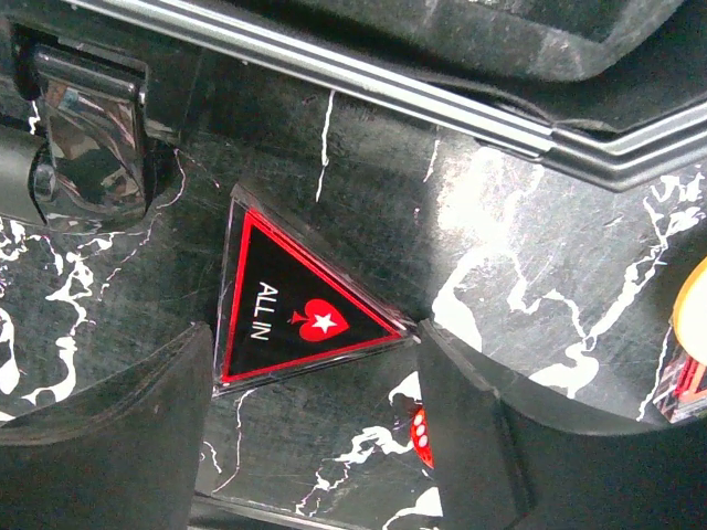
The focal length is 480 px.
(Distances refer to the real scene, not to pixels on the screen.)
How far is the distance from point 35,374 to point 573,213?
177 millimetres

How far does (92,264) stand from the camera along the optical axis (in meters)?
0.136

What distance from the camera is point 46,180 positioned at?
104 millimetres

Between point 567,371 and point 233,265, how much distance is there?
11.6 cm

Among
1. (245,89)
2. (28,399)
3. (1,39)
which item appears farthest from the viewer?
(28,399)

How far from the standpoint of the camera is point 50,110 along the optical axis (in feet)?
0.269

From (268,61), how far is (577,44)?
50mm

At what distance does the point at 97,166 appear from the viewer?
3.69 inches

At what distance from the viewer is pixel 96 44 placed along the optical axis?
72 mm

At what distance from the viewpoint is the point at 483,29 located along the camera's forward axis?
0.080 meters

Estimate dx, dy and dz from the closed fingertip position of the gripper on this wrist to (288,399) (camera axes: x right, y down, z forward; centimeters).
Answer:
(-0.5, 2.7, 1.6)

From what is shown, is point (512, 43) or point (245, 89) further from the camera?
point (245, 89)

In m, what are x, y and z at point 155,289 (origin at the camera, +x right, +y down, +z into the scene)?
(-0.060, 0.008, 0.141)

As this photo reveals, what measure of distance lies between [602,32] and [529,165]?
1.92 inches

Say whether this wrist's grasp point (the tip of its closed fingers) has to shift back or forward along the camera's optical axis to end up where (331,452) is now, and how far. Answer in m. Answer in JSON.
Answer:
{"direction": "forward", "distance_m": 0.028}

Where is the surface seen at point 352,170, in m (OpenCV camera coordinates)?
(0.000, -0.025, 0.129)

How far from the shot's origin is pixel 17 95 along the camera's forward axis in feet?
0.251

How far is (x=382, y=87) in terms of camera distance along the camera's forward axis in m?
0.071

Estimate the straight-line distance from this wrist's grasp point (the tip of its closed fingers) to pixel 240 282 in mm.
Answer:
24

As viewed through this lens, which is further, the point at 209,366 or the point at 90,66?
the point at 209,366

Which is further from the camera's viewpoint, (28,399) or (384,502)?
(384,502)

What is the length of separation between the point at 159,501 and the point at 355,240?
0.081 meters

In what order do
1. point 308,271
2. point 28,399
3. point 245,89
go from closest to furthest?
point 245,89 < point 308,271 < point 28,399

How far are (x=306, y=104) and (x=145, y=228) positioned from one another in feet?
0.187

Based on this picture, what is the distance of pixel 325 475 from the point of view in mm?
182

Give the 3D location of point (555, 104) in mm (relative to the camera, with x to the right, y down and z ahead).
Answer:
(32, -26, 79)

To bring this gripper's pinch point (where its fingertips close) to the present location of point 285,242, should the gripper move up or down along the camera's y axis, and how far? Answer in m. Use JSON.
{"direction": "up", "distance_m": 0.025}
